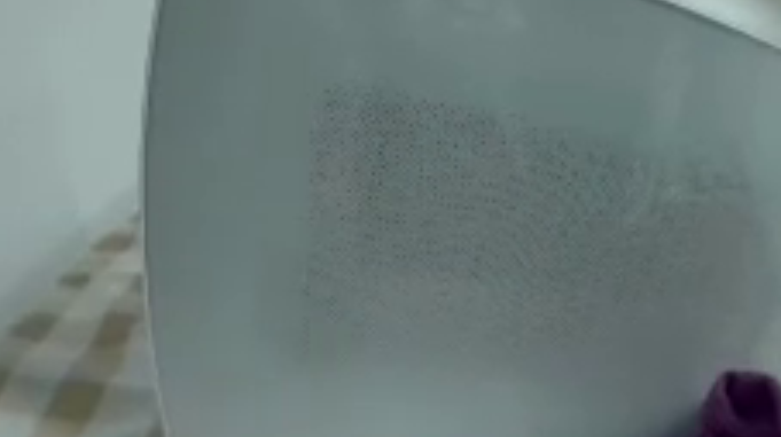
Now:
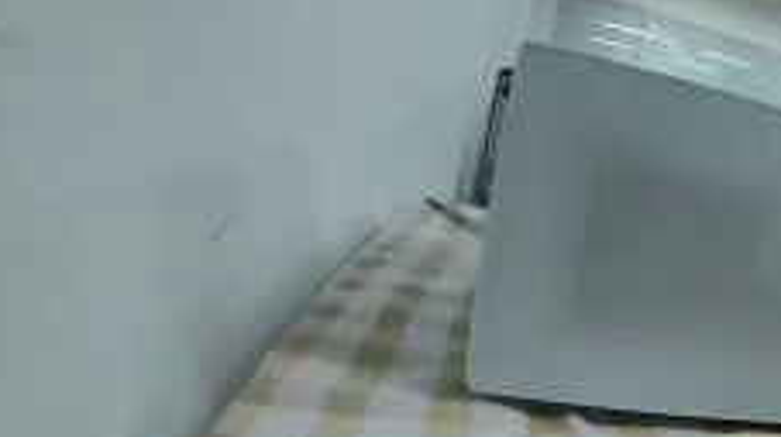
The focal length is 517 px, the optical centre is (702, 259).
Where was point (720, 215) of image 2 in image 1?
[539, 169]
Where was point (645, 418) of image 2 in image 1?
out of view
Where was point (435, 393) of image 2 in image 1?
out of view
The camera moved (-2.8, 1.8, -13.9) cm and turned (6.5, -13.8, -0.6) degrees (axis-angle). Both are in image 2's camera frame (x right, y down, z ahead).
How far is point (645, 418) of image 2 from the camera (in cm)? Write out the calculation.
In image 1: out of view, so can't triangulate
Depth by eye ≈ 40.2 cm
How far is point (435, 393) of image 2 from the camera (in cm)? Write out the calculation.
In image 1: out of view, so can't triangulate
Depth by eye ≈ 35.4 cm
